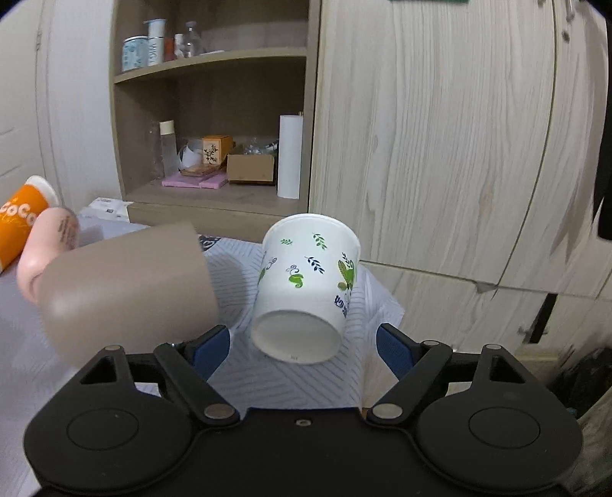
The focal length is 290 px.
At what distance from the camera does the wardrobe @ (440, 134) appear, in cm?
Answer:
roughly 34.6 centimeters
What is the length of the white paper cup @ (308, 291) at its widest or tallest, whichever is longer, in cm?
Answer:
roughly 9.5 centimeters
The white paper cup @ (308, 291) width, in cm?
Answer:
roughly 5.3 centimeters
What depth does the camera see the white paper cup @ (308, 291) at, in cm?
Answer:
roughly 14.4 centimeters
Estimate how far the white paper cup @ (308, 291) lies from the wardrobe @ (440, 134) in the physical scene. [cm]
Answer:
roughly 34.7 centimeters
